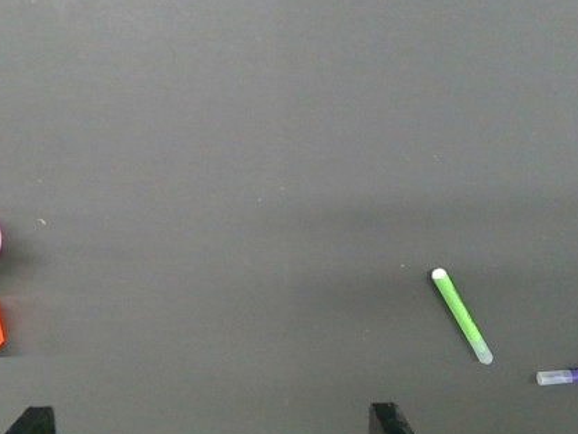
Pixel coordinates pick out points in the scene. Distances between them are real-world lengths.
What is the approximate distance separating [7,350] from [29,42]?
0.312 m

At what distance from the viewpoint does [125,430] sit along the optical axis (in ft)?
1.822

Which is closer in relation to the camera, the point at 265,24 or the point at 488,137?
the point at 265,24

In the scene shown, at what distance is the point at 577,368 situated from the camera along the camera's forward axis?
632mm

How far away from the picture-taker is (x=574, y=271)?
0.602m

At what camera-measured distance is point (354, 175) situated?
561mm

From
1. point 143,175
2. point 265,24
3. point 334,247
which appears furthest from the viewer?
point 334,247

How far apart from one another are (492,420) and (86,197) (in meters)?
0.532

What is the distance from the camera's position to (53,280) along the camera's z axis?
545 mm

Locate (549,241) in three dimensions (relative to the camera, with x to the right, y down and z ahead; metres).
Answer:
(0.276, 0.027, 0.591)

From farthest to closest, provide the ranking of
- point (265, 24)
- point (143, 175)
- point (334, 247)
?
point (334, 247) → point (143, 175) → point (265, 24)

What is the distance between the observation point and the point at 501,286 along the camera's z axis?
60.4 centimetres

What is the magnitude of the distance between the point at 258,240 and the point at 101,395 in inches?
9.29

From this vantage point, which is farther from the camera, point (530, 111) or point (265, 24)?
point (530, 111)

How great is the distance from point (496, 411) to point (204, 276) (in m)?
0.381

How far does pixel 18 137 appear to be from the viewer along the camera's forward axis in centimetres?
52.6

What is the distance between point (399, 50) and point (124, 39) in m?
0.264

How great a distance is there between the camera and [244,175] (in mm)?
555

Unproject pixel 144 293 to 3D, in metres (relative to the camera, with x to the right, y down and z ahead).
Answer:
(-0.155, 0.082, 0.565)

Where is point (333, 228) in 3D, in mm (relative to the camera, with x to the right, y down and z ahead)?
(46, 12, 578)

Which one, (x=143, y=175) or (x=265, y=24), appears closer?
(x=265, y=24)

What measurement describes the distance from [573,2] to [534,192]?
18.2 cm

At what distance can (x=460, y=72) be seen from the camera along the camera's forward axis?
0.534 m
